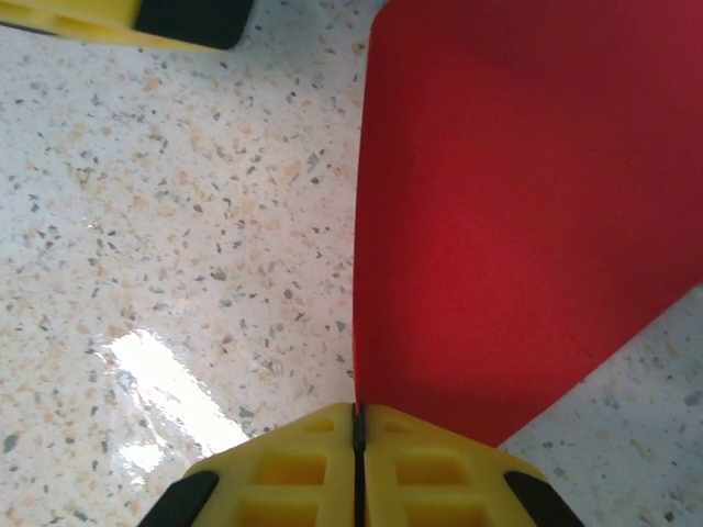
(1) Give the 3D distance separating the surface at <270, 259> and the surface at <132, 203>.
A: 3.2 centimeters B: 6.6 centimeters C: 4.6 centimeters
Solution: C: 4.6 centimeters
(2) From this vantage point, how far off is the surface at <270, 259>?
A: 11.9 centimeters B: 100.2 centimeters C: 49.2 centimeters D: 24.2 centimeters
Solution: A: 11.9 centimeters
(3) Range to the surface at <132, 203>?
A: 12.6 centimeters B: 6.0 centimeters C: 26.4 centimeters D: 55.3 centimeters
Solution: A: 12.6 centimeters
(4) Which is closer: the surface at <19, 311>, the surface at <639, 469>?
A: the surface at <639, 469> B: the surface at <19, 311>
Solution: A: the surface at <639, 469>
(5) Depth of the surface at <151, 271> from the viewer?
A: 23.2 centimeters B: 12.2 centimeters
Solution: B: 12.2 centimeters
